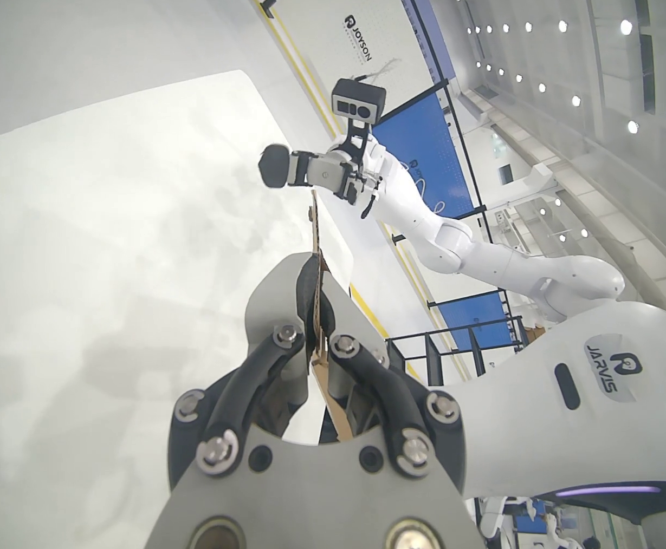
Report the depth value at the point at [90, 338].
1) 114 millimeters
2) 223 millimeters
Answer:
2)
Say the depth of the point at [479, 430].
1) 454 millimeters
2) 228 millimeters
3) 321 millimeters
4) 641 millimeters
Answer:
1)
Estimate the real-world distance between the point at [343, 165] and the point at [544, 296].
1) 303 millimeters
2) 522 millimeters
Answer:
2)
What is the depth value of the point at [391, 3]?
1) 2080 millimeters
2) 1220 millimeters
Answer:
1)
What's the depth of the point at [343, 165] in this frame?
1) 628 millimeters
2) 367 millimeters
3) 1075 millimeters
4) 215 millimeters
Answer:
2)
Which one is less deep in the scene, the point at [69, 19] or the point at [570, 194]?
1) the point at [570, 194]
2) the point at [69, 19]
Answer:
2)
